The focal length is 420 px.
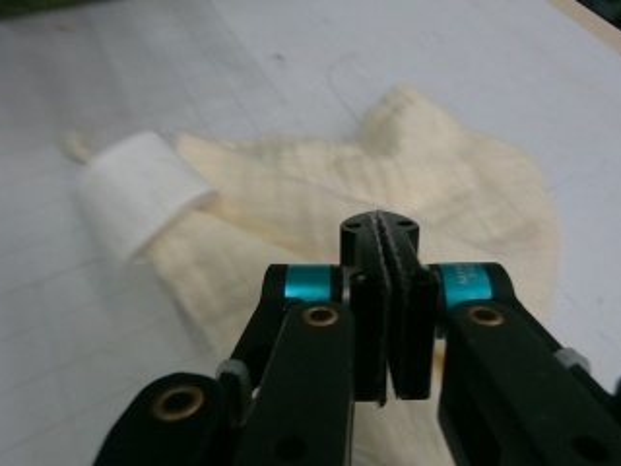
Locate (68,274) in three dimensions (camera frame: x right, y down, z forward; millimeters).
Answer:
(-100, 17, 179)

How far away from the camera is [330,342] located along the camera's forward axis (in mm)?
63

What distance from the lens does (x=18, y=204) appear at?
0.645ft

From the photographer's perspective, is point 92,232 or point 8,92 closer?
point 92,232

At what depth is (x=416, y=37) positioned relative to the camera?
298 millimetres

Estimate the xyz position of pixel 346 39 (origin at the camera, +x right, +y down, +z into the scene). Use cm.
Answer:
(2.5, -13.3, 28.9)

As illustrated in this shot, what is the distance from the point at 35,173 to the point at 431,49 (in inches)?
9.96

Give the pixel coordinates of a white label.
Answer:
(132, 204)

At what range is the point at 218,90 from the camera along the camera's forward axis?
25.0cm

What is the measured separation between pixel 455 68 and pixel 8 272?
0.276 metres

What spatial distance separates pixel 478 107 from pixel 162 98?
190mm

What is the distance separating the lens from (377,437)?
13.9 cm

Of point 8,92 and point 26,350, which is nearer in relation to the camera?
point 26,350

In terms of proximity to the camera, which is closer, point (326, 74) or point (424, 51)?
point (326, 74)

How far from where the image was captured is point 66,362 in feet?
0.524

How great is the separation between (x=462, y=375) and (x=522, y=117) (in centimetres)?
24.1

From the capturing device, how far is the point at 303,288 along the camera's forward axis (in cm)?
8.3

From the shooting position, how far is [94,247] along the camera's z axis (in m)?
0.187
